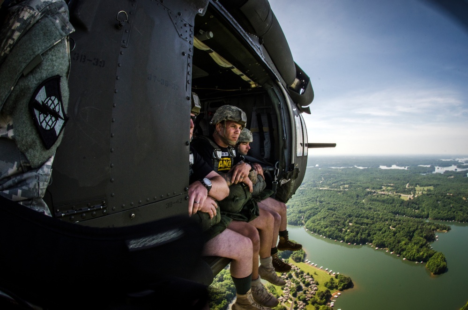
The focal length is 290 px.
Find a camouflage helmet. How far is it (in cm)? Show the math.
Location: (229, 115)
Edges: (213, 115), (246, 115)
Apparent span = 246 − 213 = 33 px
Actual span ≈ 25.0 cm
Depth = focal length × actual span / apparent span = 290 × 25.0 / 33 = 219.7 cm
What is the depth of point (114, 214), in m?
1.065
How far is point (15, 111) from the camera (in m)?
0.802
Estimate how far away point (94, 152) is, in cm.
100.3
